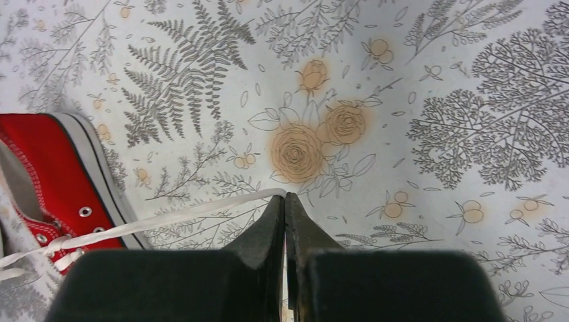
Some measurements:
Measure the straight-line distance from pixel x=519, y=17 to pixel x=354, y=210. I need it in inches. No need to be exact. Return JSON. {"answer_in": 6}
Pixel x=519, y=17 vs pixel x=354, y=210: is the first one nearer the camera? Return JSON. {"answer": true}
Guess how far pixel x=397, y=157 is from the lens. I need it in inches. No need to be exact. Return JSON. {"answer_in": 7}
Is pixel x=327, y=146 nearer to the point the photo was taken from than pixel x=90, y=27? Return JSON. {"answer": true}
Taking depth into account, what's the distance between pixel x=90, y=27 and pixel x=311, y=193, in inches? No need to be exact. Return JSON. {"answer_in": 10}
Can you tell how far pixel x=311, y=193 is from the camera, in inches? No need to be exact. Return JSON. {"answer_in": 9}
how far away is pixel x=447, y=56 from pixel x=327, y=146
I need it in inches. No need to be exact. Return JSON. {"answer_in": 4}
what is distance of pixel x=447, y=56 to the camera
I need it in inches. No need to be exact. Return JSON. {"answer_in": 7}
